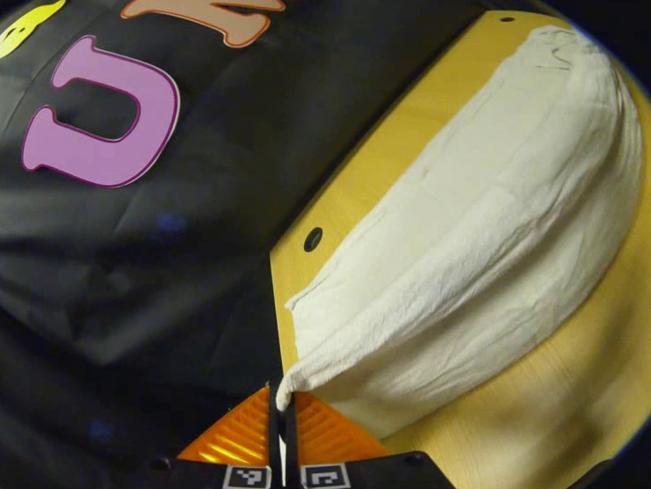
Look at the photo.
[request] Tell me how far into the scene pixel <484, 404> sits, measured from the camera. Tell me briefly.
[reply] 0.157 meters.
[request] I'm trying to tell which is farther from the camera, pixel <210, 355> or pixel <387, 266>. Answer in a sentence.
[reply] Pixel <210, 355> is further away.
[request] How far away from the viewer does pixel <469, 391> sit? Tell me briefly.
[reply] 0.171 meters, roughly.
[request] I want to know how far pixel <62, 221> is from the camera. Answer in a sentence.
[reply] It's 0.362 meters away.
